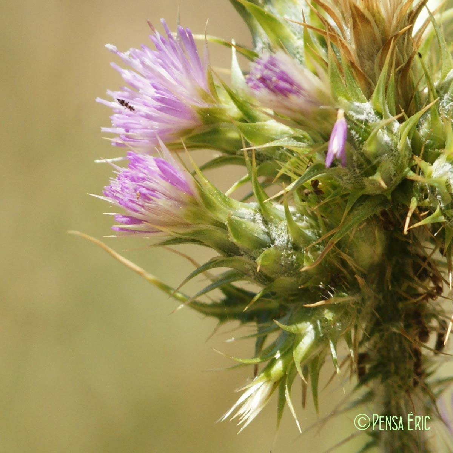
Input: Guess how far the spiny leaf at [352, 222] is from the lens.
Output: 91 millimetres, roughly.
